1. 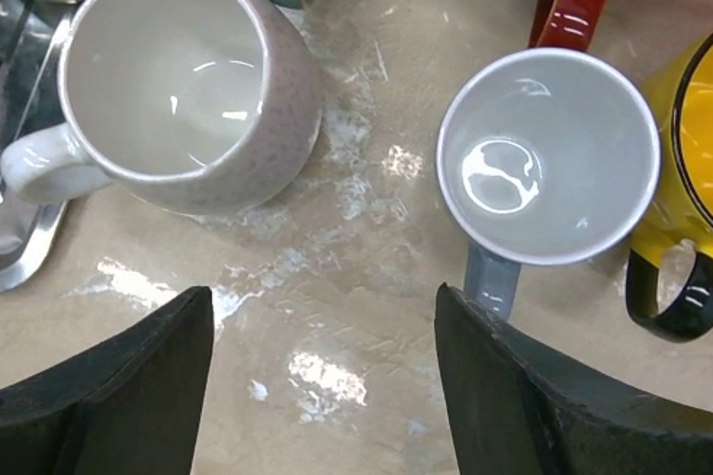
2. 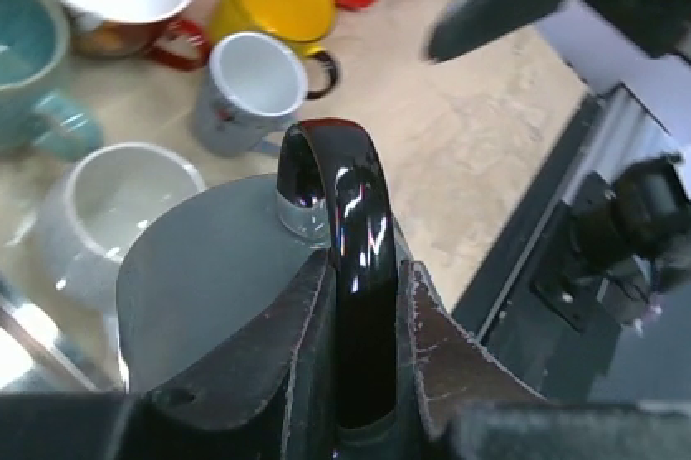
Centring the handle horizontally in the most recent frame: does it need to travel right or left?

right

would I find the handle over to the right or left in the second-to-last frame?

left

